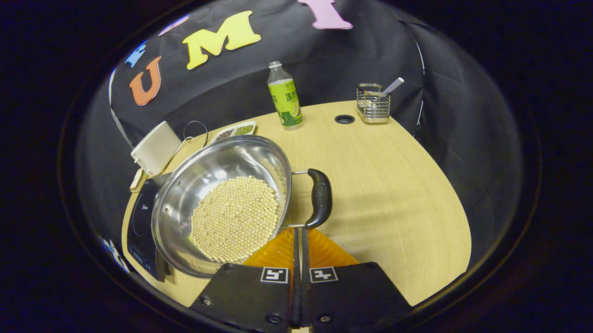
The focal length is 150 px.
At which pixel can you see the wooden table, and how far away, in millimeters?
(393, 194), 194 millimeters

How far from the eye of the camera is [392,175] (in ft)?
0.720

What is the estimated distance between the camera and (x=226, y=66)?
17.14 inches

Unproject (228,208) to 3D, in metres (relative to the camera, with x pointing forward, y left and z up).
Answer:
(0.231, 0.119, -0.075)

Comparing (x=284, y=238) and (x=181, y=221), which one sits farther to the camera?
(x=181, y=221)

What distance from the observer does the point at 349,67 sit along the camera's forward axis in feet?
1.566

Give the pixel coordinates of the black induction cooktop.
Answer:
[138,222]

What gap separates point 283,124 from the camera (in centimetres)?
38.8

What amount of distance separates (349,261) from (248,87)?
704 mm

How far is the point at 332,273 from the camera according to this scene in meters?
0.061

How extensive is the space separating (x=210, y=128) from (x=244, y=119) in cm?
20.3

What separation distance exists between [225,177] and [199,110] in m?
0.564

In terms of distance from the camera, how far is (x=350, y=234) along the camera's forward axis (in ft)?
0.563

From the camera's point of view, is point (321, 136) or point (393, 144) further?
point (321, 136)

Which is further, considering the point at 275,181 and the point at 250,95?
the point at 250,95

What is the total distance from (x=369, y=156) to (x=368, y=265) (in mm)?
243

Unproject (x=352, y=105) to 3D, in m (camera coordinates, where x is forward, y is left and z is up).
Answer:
(0.450, -0.191, 0.257)

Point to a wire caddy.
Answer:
(372,102)

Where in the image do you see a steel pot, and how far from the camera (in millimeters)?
(223, 203), 240 millimeters

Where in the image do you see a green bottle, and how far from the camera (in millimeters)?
(285, 100), 322 millimeters

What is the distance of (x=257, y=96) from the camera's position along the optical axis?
0.572 m

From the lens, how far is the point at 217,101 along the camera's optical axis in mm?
555
